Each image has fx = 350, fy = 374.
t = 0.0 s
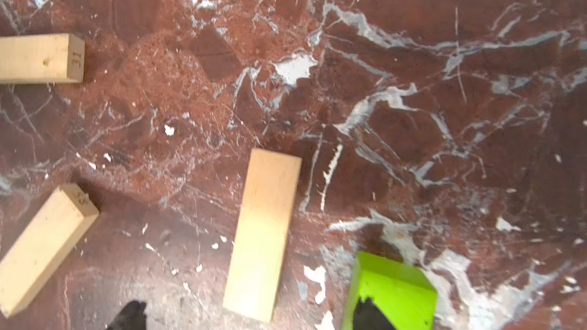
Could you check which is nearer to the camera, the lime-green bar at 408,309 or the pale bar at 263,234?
Out of the lime-green bar at 408,309 and the pale bar at 263,234, closest to the camera is the lime-green bar.
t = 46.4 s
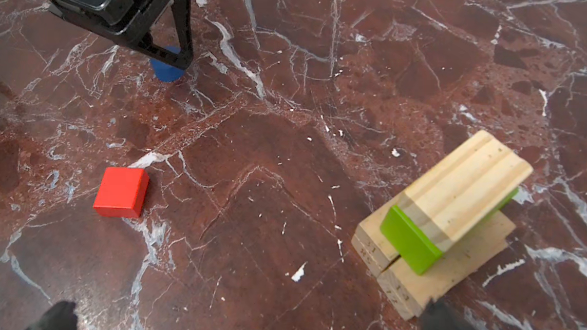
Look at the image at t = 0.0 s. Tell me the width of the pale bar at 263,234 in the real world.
The estimated width of the pale bar at 263,234 is 1.0 inches.
